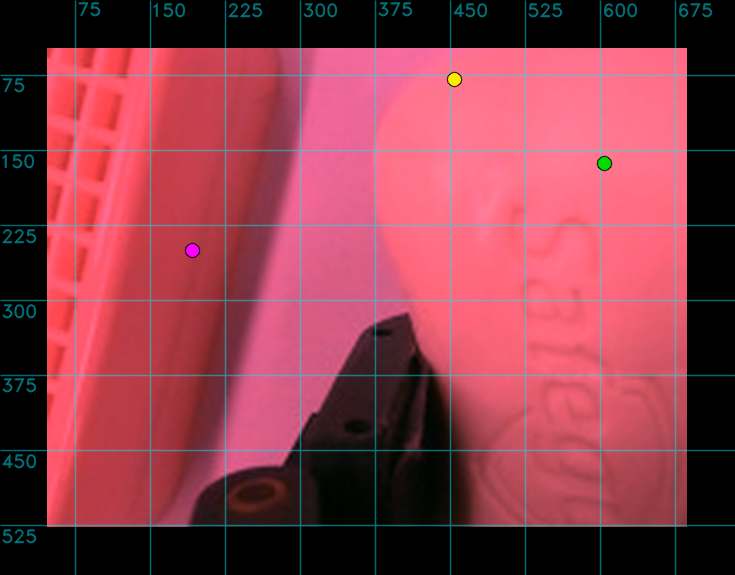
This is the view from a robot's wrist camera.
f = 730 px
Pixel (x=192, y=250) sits 143 mm from the camera.
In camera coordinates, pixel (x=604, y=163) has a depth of 73 mm.
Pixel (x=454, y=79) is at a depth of 83 mm.
